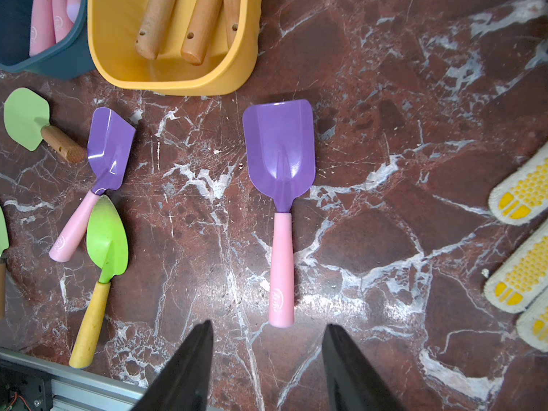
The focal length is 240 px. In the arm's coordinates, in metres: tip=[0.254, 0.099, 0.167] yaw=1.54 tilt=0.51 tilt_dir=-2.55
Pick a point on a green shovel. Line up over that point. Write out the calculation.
Green shovel: at (106, 237)
Where the gripper would land: (317, 238)
Gap right in the picture ≈ -0.279 m
Gap up in the picture ≈ -0.020 m
Picture right, in the arm's axes = (cos(yaw), sin(yaw)) = (cos(1.54), sin(1.54)) = (0.031, 1.000)
Picture up, in the arm's axes = (-sin(yaw), cos(yaw)) = (-1.000, 0.031)
Move = gap right · picture right + gap up · picture up = -0.279 · (0.031, 1.000) + (-0.020) · (-1.000, 0.031) = (0.011, -0.280) m
Goal = tip + move = (0.254, 0.099) + (0.011, -0.280) = (0.265, -0.181) m
Distance to move = √(0.011² + (-0.280)²) = 0.280 m
Lined up before the move (within 0.02 m)? 0.280 ≥ 0.02, so no
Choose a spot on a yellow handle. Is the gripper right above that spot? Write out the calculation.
Yellow handle: at (89, 331)
Where the gripper would land: (317, 238)
Gap right in the picture ≈ -0.285 m
Gap up in the picture ≈ -0.131 m
Picture right, in the arm's axes = (cos(yaw), sin(yaw)) = (cos(1.54), sin(1.54)) = (0.031, 1.000)
Picture up, in the arm's axes = (-sin(yaw), cos(yaw)) = (-1.000, 0.031)
Move = gap right · picture right + gap up · picture up = -0.285 · (0.031, 1.000) + (-0.131) · (-1.000, 0.031) = (0.122, -0.289) m
Goal = tip + move = (0.254, 0.099) + (0.122, -0.289) = (0.376, -0.190) m
Distance to move = √(0.122² + (-0.289)²) = 0.314 m
Lined up (within 0.02 m)? 0.314 ≥ 0.02, so no
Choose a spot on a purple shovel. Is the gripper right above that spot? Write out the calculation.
Purple shovel: at (111, 135)
Where the gripper would land: (317, 238)
Gap right in the picture ≈ -0.251 m
Gap up in the picture ≈ 0.105 m
Picture right, in the arm's axes = (cos(yaw), sin(yaw)) = (cos(1.54), sin(1.54)) = (0.031, 1.000)
Picture up, in the arm's axes = (-sin(yaw), cos(yaw)) = (-1.000, 0.031)
Move = gap right · picture right + gap up · picture up = -0.251 · (0.031, 1.000) + 0.105 · (-1.000, 0.031) = (-0.113, -0.248) m
Goal = tip + move = (0.254, 0.099) + (-0.113, -0.248) = (0.141, -0.149) m
Distance to move = √((-0.113)² + (-0.248)²) = 0.273 m
Lined up (within 0.02 m)? 0.273 ≥ 0.02, so no
